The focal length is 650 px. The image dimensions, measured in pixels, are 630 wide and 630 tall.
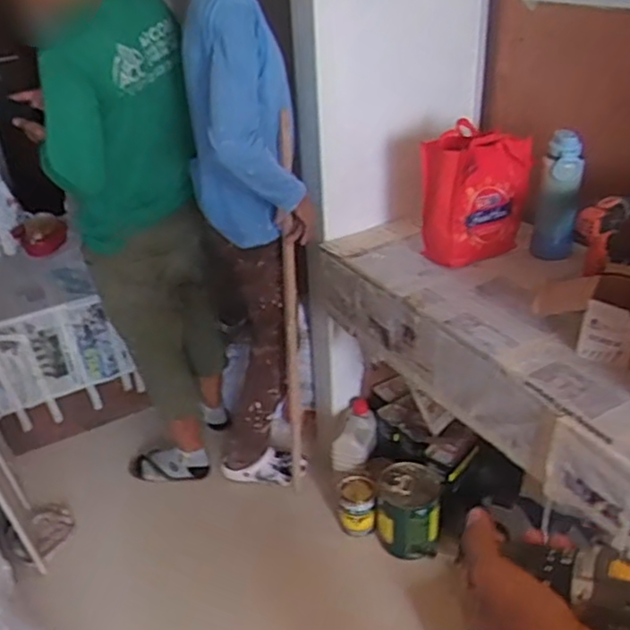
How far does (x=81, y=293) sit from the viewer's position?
2.12m

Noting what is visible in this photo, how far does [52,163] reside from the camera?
4.697 feet

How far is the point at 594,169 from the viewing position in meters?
1.46

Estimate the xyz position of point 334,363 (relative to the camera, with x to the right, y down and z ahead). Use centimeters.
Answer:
(5.4, 13.6, 182.4)

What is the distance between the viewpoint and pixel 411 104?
167.6 cm

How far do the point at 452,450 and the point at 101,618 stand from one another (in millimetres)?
939

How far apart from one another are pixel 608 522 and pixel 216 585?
3.348ft

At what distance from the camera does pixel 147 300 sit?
5.584 ft

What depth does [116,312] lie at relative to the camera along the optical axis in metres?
1.68

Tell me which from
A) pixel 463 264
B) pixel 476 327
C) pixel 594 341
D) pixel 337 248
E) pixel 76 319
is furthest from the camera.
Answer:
pixel 76 319

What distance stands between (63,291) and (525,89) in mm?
1503

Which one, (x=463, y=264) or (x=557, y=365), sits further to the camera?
(x=463, y=264)

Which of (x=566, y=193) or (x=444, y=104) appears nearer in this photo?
(x=566, y=193)

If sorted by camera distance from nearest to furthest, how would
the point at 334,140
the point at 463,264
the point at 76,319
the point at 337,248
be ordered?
the point at 463,264 → the point at 337,248 → the point at 334,140 → the point at 76,319

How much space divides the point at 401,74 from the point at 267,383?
87.9 centimetres

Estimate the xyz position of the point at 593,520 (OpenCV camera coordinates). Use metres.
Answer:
(0.441, 0.325, 1.036)

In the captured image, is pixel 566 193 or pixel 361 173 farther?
pixel 361 173

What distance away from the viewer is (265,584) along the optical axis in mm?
1646

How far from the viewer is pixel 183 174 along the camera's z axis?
1.60 m

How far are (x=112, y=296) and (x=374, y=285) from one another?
665 millimetres

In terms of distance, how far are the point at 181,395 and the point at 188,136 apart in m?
0.74

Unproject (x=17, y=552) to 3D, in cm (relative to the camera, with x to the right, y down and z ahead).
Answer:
(-80.4, 64.2, 176.7)

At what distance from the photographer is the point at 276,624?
1.55m
